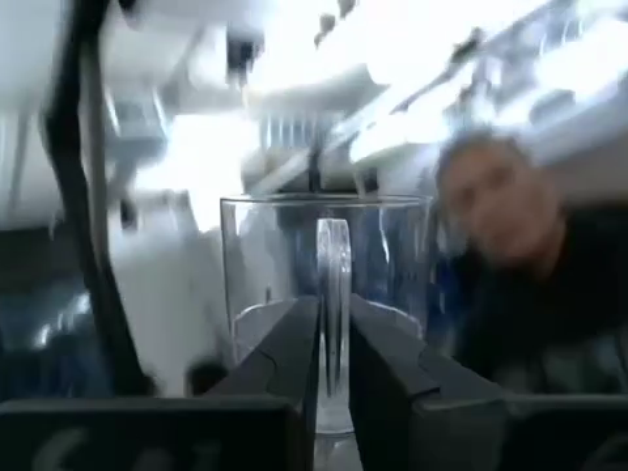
Question: Please tell me the depth of the surface at column 412, row 60 as seen from the camera. Report lengths in feet. Tell me briefly.
Answer: About 8.9 feet.

Question: Depth reading at the surface at column 181, row 46? Report lengths in feet. Tell me briefly.
Answer: Maybe 8.4 feet.

Question: How far from the camera would you say the surface at column 43, row 181 is? Report lengths in feet. Tell me briefly.
Answer: Roughly 11.7 feet.

Question: Between the surface at column 209, row 73 and the surface at column 155, row 128, what's the distance? Report lengths in feet. Tell me briefly.
Answer: Estimated: 1.8 feet.

Question: the camera and the surface at column 209, row 73 less than 5 feet apart?
Answer: Nope

Question: Depth to the surface at column 155, row 128, please. Report lengths in feet. Tell me briefly.
Answer: Depth: 9.1 feet.

Question: Please report the distance between the lens and the surface at column 506, row 46. Report lengths in feet. Tell me briefly.
Answer: 8.0 feet or so.

